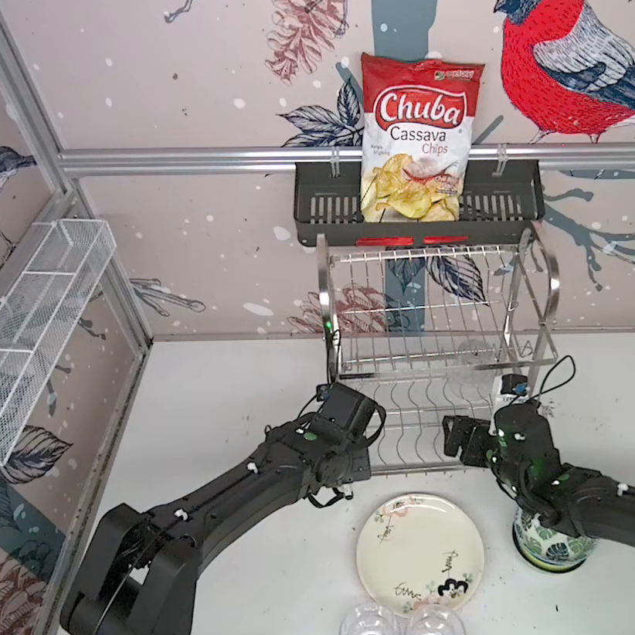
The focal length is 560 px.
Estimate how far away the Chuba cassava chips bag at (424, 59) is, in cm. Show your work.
True size ≈ 19.0 cm
Endpoints: (362, 52), (487, 66)
Apparent size = √((487 - 362)² + (66 - 52)²) = 126 px
Depth = focal length · true size / apparent size = 560 · 19.0 / 126 = 84.4 cm
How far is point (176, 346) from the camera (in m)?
1.250
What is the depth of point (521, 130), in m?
0.948
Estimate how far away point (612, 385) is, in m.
1.168
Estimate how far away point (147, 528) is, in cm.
48.1
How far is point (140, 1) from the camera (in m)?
0.800
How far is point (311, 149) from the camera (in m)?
0.962
